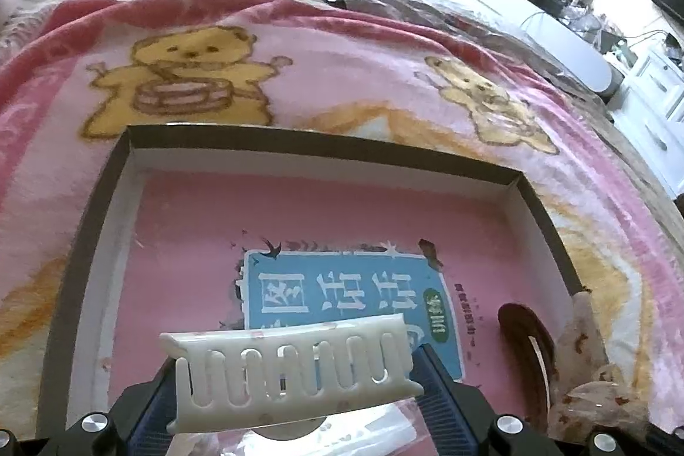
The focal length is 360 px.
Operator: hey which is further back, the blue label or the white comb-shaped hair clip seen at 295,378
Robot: the blue label
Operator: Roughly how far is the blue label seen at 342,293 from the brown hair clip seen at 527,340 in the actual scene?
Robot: roughly 11.9 cm
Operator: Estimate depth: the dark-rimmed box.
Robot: roughly 22.1 cm
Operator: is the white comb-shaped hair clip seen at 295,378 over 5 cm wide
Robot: no
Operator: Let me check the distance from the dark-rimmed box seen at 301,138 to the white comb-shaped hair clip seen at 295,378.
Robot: roughly 17.0 cm
